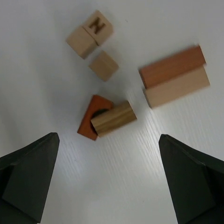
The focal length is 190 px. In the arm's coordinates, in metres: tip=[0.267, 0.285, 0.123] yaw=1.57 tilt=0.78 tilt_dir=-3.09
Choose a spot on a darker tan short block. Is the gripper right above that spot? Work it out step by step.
Darker tan short block: pixel (113, 118)
Where the gripper would land: (112, 123)
Error right in the image ≈ 0.001 m
Error up in the image ≈ 0.006 m
Image right, in the arm's axes = (cos(yaw), sin(yaw)) = (cos(1.57), sin(1.57)) = (0.001, 1.000)
Image up, in the arm's axes = (-sin(yaw), cos(yaw)) = (-1.000, 0.001)
Move = error right × image right + error up × image up = 0.001 × (0.001, 1.000) + 0.006 × (-1.000, 0.001) = (-0.006, 0.001) m
New position = tip + move = (0.267, 0.285) + (-0.006, 0.001) = (0.261, 0.286) m
Length of the move = √((-0.006)² + 0.001²) = 0.006 m
Lined up (within 0.02 m)? 0.006 < 0.02, so yes
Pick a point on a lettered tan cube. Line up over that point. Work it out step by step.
Lettered tan cube: pixel (99, 26)
Where the gripper would land: (112, 123)
Error right in the image ≈ -0.017 m
Error up in the image ≈ 0.130 m
Image right, in the arm's axes = (cos(yaw), sin(yaw)) = (cos(1.57), sin(1.57)) = (0.001, 1.000)
Image up, in the arm's axes = (-sin(yaw), cos(yaw)) = (-1.000, 0.001)
Move = error right × image right + error up × image up = -0.017 × (0.001, 1.000) + 0.130 × (-1.000, 0.001) = (-0.130, -0.017) m
New position = tip + move = (0.267, 0.285) + (-0.130, -0.017) = (0.137, 0.268) m
Length of the move = √((-0.130)² + (-0.017)²) = 0.131 m
Lined up to begin with (within 0.02 m)? 0.131 ≥ 0.02, so no
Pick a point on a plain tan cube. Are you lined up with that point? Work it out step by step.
Plain tan cube: pixel (80, 43)
Where the gripper would land: (112, 123)
Error right in the image ≈ -0.042 m
Error up in the image ≈ 0.109 m
Image right, in the arm's axes = (cos(yaw), sin(yaw)) = (cos(1.57), sin(1.57)) = (0.001, 1.000)
Image up, in the arm's axes = (-sin(yaw), cos(yaw)) = (-1.000, 0.001)
Move = error right × image right + error up × image up = -0.042 × (0.001, 1.000) + 0.109 × (-1.000, 0.001) = (-0.109, -0.042) m
New position = tip + move = (0.267, 0.285) + (-0.109, -0.042) = (0.158, 0.243) m
Length of the move = √((-0.109)² + (-0.042)²) = 0.117 m
Lined up (within 0.02 m)? 0.117 ≥ 0.02, so no
